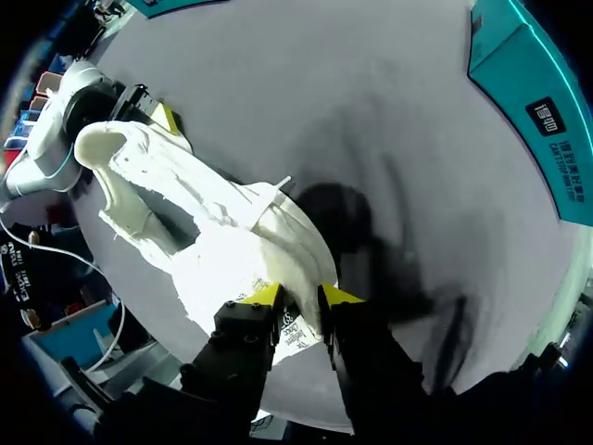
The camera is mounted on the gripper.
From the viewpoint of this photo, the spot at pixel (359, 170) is 166 mm away.
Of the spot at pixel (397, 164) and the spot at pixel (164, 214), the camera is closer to the spot at pixel (397, 164).
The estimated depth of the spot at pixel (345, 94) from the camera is 163 mm.
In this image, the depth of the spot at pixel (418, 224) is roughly 161 mm.
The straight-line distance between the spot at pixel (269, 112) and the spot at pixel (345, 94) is 77 mm.
